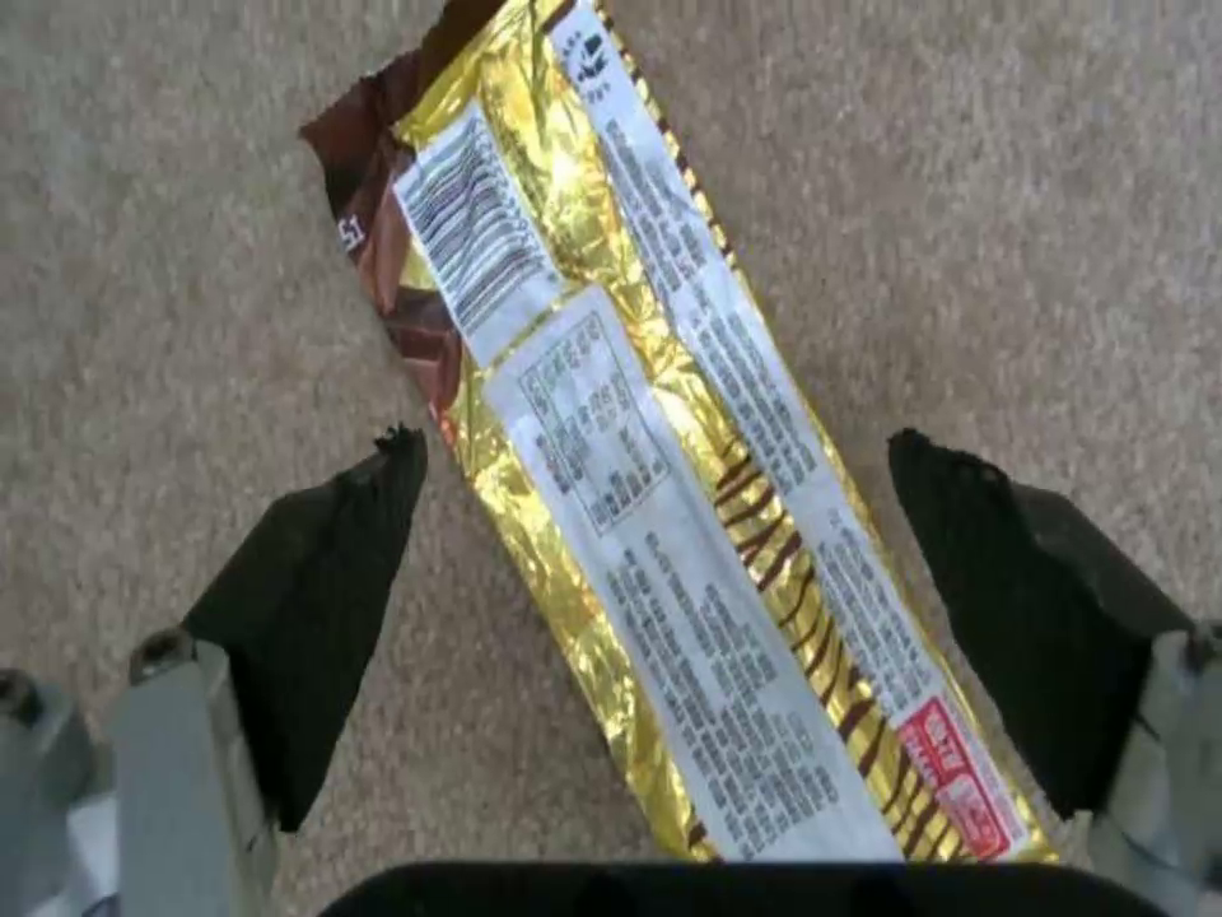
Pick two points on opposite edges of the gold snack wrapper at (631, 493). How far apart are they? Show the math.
Physical span: about 7.5 cm
Edges: (513, 557), (805, 402)
Apparent span = sqrt((805 - 513)^2 + (557 - 402)^2) = 331 px
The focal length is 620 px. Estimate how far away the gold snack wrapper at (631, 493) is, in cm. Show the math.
Distance = focal length * physical span / apparent span = 620 * 7.5 / 331 = 14.0 cm
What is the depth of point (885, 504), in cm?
15.2
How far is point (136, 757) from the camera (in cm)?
6.4
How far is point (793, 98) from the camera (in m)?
0.155
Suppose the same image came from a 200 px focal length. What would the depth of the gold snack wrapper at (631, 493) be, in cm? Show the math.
Distance = focal length * physical span / apparent span = 200 * 7.5 / 331 = 4.5 cm
